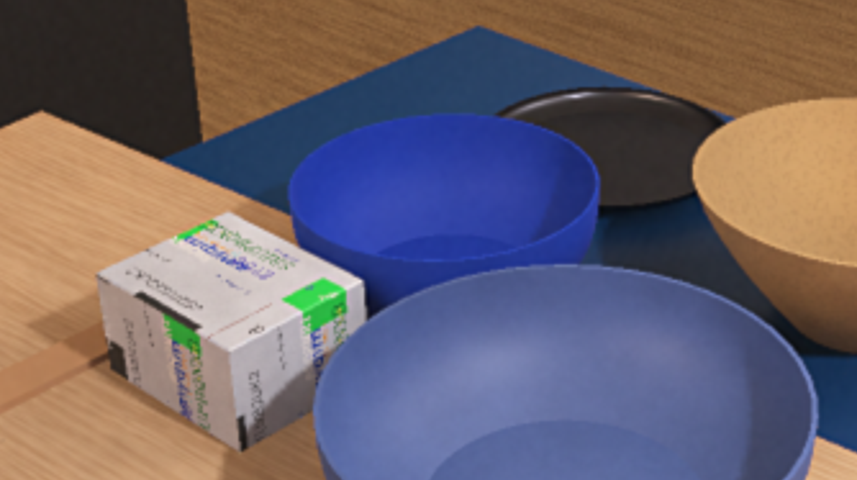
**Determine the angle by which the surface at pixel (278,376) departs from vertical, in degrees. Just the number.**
0

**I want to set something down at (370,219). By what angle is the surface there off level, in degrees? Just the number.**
49

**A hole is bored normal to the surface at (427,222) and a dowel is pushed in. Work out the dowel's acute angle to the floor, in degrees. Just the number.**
50

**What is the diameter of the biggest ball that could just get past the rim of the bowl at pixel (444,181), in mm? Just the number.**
134

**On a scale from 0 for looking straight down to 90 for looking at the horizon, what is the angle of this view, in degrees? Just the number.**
60

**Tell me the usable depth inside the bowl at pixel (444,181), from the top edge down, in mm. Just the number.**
51

